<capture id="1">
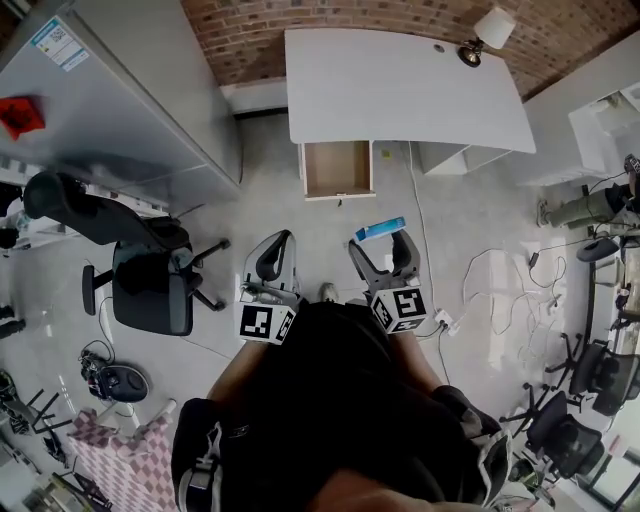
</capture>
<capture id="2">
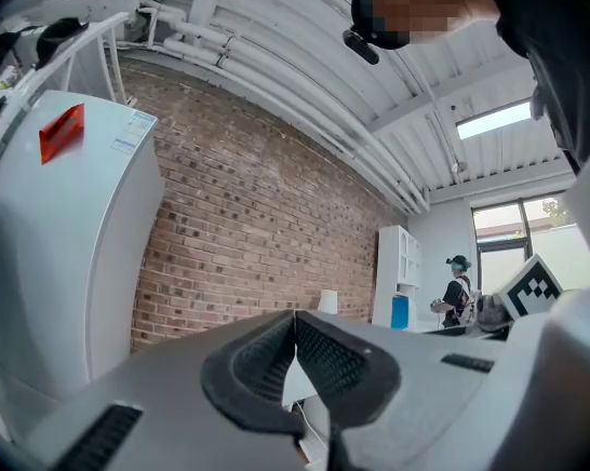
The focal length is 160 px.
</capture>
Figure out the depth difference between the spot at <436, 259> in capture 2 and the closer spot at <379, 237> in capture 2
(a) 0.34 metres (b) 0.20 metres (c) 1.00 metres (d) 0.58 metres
a
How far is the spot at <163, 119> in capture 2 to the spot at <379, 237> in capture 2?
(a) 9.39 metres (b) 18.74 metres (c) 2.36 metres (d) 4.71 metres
c
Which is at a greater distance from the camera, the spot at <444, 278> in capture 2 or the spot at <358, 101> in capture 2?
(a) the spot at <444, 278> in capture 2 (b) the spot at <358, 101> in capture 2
a
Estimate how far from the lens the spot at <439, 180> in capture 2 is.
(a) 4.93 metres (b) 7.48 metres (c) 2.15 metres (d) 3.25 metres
c
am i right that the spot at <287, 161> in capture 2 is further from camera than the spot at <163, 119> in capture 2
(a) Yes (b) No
a
